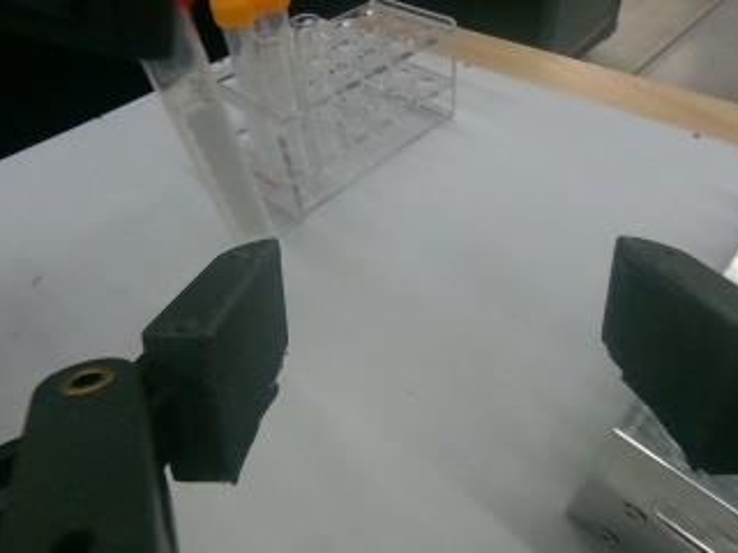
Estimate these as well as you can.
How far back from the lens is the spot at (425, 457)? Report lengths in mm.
211 mm
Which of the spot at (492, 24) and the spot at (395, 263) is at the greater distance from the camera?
The spot at (492, 24)
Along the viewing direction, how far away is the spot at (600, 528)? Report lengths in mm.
174 mm
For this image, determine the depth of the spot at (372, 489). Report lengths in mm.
205 mm
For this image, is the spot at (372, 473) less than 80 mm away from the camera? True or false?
False
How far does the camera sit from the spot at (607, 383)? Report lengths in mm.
222 mm
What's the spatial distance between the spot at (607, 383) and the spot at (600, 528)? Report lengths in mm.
69 mm
